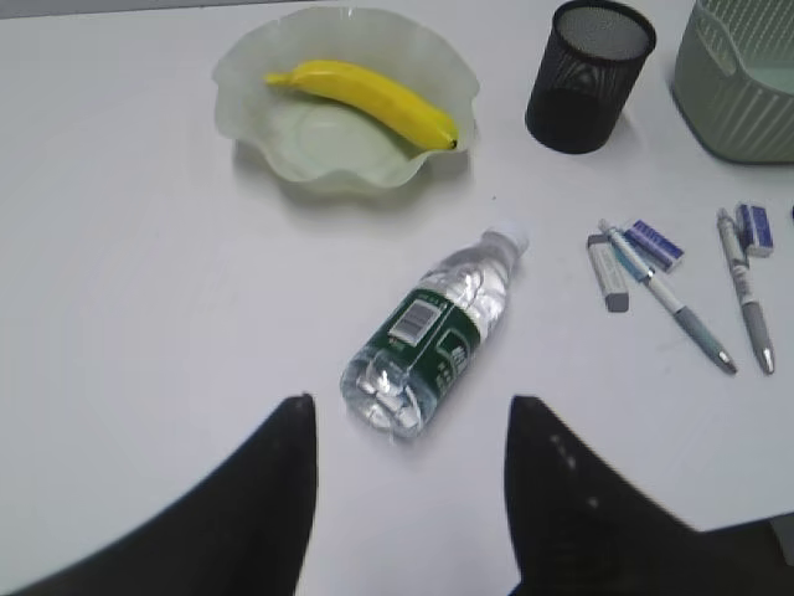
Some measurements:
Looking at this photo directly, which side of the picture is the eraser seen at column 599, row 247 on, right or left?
Right.
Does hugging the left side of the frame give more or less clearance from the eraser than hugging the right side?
More.
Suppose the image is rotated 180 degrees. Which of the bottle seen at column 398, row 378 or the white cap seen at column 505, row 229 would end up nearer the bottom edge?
The white cap.
